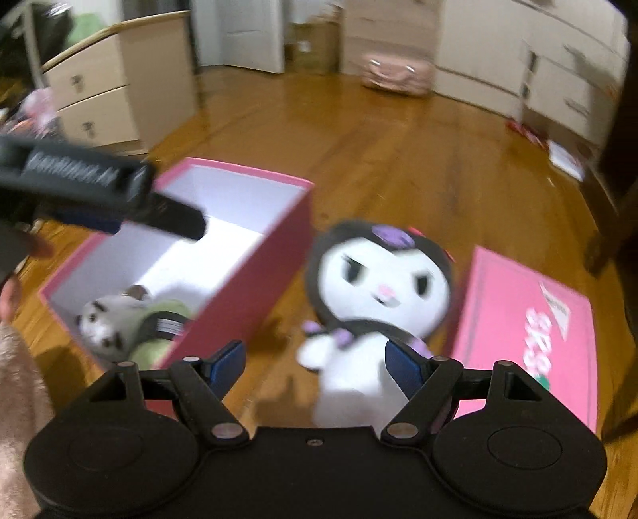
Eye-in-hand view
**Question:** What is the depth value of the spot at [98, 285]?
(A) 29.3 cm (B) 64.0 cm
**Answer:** A

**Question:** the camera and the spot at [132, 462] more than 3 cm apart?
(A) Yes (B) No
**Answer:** A

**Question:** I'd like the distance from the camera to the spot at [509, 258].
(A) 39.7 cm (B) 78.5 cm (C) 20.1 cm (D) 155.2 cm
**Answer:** A

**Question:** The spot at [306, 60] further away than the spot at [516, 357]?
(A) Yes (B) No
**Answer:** A

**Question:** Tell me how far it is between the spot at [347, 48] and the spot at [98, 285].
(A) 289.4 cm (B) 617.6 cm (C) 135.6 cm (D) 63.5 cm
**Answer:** C

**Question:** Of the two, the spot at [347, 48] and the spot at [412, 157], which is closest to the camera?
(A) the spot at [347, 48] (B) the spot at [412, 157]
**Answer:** B

